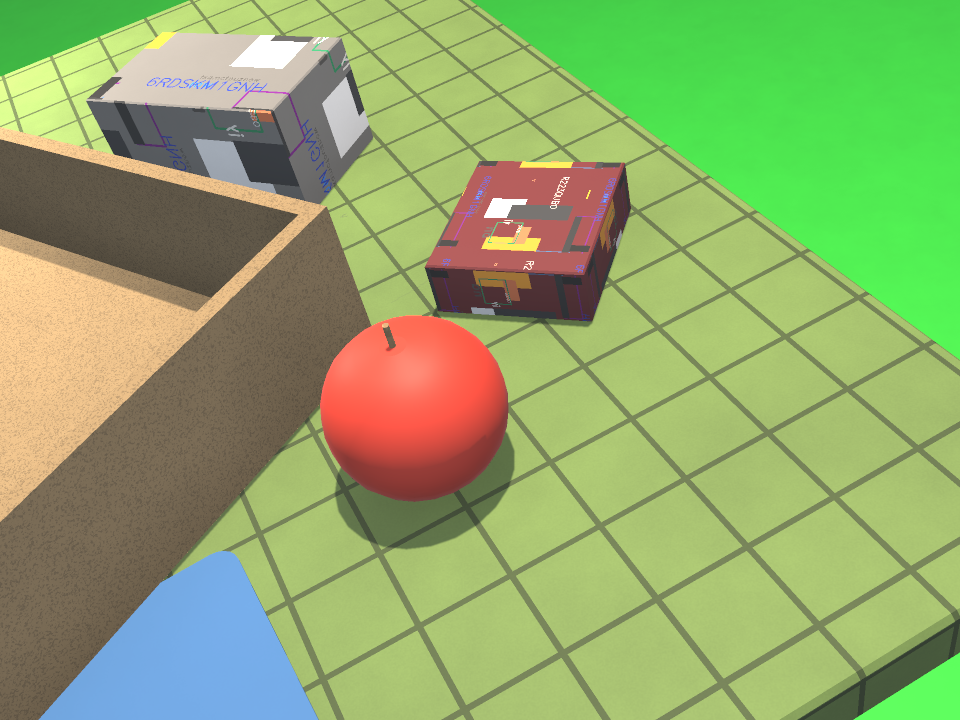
Point (254, 65) lies at a distance from the box at (239, 110) of about 1.7 in.
The depth of the box at (239, 110) is 20.8 in.
Point (254, 65) is at a depth of 22.0 in.
